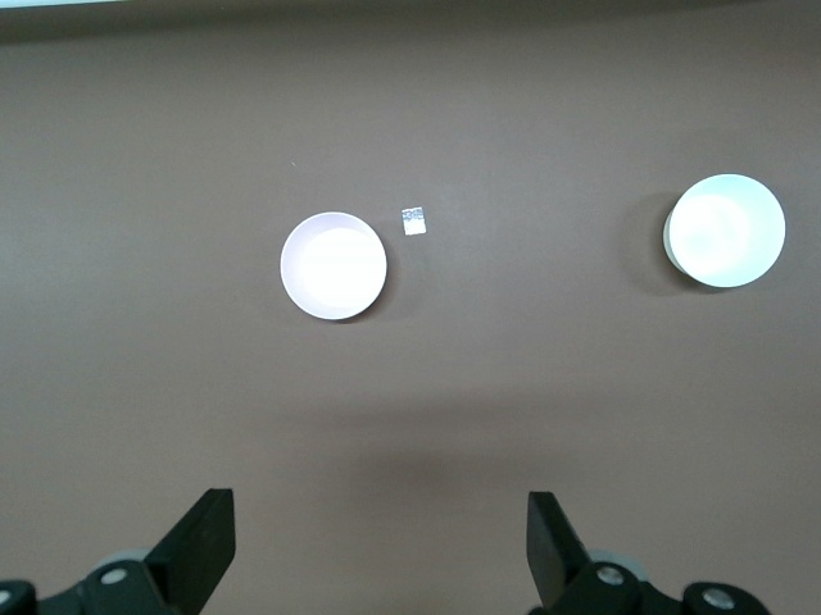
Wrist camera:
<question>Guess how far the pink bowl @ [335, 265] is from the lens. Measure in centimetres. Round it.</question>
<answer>about 59 cm</answer>
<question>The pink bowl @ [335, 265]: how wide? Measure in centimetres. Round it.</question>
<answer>about 12 cm</answer>
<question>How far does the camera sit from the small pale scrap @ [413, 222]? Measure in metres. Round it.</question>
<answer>about 0.59 m</answer>
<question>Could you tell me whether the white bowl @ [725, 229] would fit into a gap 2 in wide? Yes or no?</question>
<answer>no</answer>
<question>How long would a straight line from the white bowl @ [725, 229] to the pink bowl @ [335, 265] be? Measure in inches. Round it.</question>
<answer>about 17 in</answer>
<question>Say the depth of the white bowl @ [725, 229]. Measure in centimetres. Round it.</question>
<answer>about 55 cm</answer>
